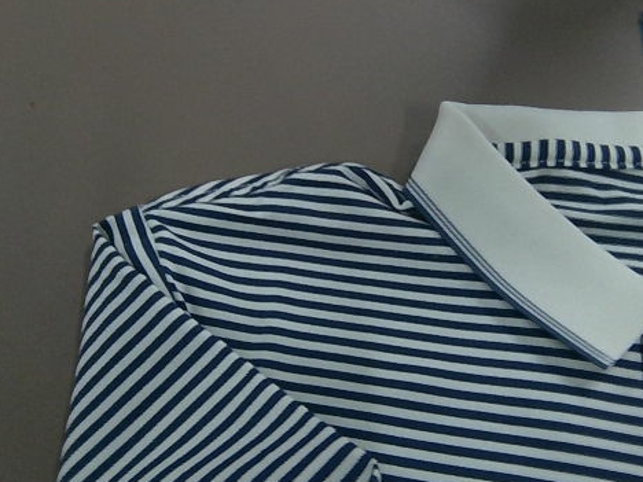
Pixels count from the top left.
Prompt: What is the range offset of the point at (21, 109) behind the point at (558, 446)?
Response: 6.1 cm, approximately.

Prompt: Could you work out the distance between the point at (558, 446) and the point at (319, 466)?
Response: I'd say 8.2 cm.

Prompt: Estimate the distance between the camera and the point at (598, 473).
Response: The camera is 21.2 cm from the point at (598, 473).

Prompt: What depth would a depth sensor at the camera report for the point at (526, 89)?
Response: Depth: 28.4 cm.

